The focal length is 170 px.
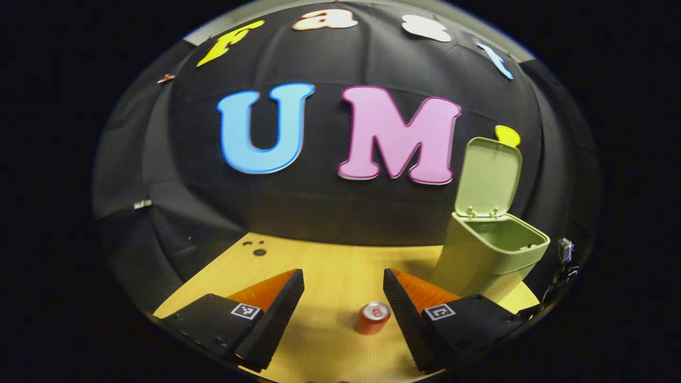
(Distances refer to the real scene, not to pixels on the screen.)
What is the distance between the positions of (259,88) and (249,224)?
22.87 inches

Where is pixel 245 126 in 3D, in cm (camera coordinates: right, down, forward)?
(-29.9, -24.8, 43.1)

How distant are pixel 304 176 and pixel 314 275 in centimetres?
35.5

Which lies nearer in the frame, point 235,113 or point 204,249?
point 235,113

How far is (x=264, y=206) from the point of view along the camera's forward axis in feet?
1.859

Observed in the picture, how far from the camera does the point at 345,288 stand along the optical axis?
0.433m

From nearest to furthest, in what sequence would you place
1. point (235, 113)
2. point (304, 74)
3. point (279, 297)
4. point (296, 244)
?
point (279, 297) → point (304, 74) → point (235, 113) → point (296, 244)

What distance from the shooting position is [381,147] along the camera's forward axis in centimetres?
44.7

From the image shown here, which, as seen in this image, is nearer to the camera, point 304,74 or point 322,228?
point 304,74

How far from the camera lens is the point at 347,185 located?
0.508 metres

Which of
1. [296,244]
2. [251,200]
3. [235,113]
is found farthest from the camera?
[296,244]

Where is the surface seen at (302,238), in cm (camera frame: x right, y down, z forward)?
(-15.2, 18.5, 63.6)

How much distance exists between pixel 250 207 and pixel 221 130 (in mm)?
340

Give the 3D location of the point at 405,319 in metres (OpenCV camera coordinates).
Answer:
(0.042, 0.091, 0.078)

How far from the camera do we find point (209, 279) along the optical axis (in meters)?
0.366

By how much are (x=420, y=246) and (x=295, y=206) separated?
525 millimetres

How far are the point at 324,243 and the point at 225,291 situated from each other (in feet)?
1.409

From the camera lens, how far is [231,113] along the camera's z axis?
410mm

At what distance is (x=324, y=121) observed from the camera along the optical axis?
16.98 inches

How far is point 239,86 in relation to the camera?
14.72 inches

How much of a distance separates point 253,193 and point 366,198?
0.387 meters

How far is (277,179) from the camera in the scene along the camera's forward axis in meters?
0.511
